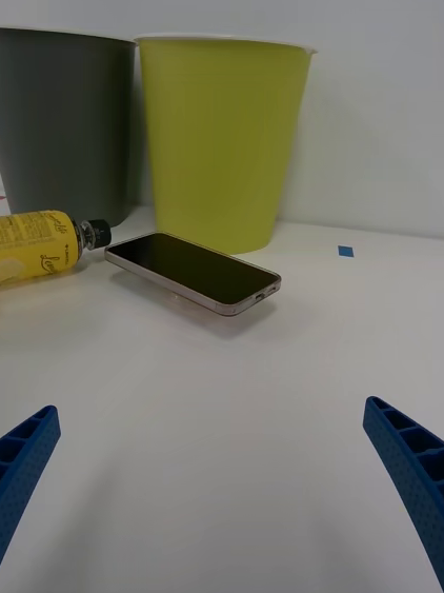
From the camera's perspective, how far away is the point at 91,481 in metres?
0.216

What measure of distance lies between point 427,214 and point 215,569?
23.16 inches

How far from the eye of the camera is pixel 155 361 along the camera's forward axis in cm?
31.3

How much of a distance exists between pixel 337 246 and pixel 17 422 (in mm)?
452

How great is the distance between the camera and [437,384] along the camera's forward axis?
12.27 inches

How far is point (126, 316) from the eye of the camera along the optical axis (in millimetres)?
368

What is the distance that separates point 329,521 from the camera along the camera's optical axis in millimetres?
207

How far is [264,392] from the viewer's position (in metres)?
0.291

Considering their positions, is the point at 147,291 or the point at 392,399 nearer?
the point at 392,399

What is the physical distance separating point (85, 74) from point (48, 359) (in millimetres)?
329

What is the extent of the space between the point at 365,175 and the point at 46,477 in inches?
22.27

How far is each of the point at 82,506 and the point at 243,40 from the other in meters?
0.407

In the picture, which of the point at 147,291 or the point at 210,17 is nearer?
the point at 147,291

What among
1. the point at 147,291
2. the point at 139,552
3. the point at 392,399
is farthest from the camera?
the point at 147,291

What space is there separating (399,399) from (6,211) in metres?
0.584

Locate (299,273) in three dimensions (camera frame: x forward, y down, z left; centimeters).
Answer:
(47.9, -2.7, -8.9)

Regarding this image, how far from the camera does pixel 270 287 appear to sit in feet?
1.158

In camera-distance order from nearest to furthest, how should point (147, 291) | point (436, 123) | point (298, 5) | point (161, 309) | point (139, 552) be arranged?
point (139, 552) → point (161, 309) → point (147, 291) → point (298, 5) → point (436, 123)

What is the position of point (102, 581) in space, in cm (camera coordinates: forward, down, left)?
(17.4, 12.1, 5.1)

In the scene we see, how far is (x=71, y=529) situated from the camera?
0.632ft

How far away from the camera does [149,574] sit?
0.178 metres

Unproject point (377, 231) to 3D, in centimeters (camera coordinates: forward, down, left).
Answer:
(64.4, -10.2, -24.1)

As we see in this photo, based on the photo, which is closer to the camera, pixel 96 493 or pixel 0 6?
pixel 96 493
